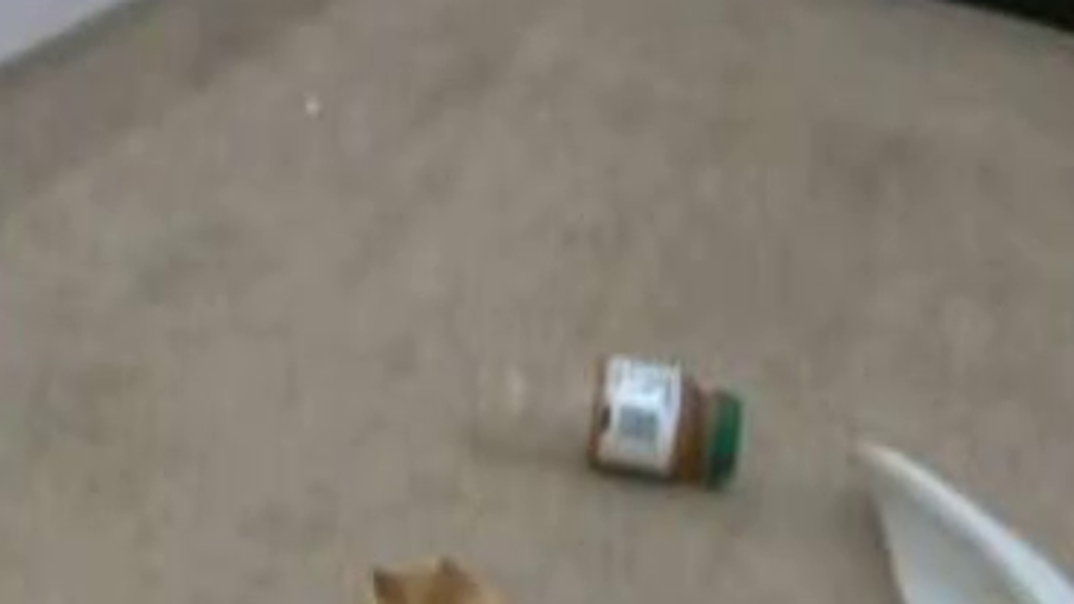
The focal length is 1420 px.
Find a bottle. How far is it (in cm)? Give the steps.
Location: (643, 424)
Opposite edges: (594, 411), (743, 436)
Size in pixels = √((743 - 594)² + (436 - 411)²) = 151 px
Physical size ≈ 9.4 cm
Distance from the camera = focal length × physical size / size in pixels = 1420 × 9.4 / 151 = 88.4 cm
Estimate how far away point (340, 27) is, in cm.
146.4
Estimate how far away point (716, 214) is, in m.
1.212
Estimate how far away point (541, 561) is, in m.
0.837
